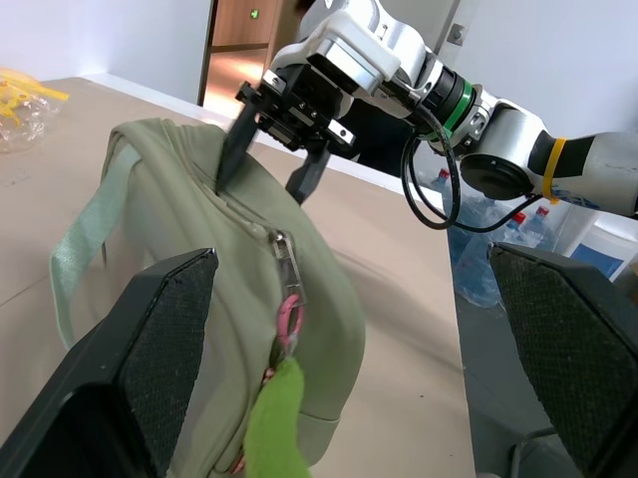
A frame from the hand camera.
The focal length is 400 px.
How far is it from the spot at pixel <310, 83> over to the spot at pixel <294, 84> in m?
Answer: 0.011
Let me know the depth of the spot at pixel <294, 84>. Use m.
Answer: 0.244
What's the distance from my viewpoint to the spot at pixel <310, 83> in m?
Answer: 0.249
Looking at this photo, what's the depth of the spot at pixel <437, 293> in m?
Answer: 0.484
